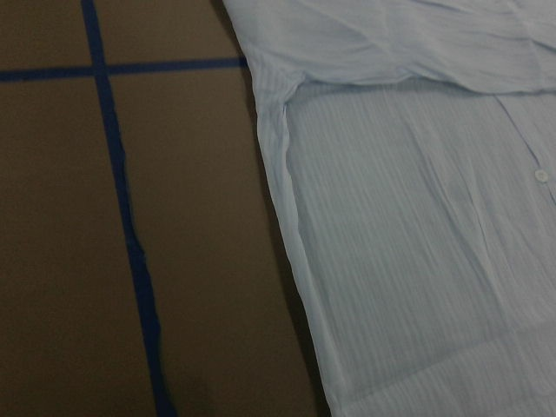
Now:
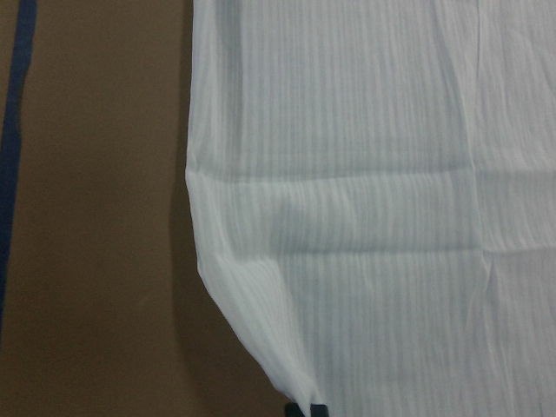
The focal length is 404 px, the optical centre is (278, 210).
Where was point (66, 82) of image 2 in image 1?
[201, 342]
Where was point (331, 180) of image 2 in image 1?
[427, 369]
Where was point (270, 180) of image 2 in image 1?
[386, 384]
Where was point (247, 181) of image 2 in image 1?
[371, 392]
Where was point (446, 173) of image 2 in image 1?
[498, 340]
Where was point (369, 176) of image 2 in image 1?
[451, 359]
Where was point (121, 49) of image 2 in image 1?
[237, 298]
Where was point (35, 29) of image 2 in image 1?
[158, 296]
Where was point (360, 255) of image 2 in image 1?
out of view
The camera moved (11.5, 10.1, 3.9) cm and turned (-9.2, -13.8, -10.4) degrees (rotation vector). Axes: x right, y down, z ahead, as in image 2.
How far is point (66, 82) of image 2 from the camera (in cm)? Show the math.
In image 1: (201, 342)
Lens distortion: small
Without the rotation = (201, 342) rotated by (9.2, 13.8, 10.4) degrees = (284, 265)
Shift in x = 284 - 66 = 218 px
Pixels from centre = 284 - 278 = 6 px
Depth = (focal length * move right - pixels from centre * move ahead) / shift = (404 * 11.5 - 6 * 3.9) / 218 = (4646 - 23.4) / 218 = 4622.6 / 218 = 21.2 cm
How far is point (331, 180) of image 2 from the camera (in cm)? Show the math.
In image 1: (427, 369)
Lens distortion: small
Without the rotation = (427, 369) rotated by (9.2, 13.8, 10.4) degrees = (508, 346)
Shift in x = 508 - 331 = 177 px
Pixels from centre = 508 - 278 = 230 px
Depth = (focal length * move right - pixels from centre * move ahead) / shift = (404 * 11.5 - 230 * 3.9) / 177 = (4646 - 897) / 177 = 3749 / 177 = 21.2 cm
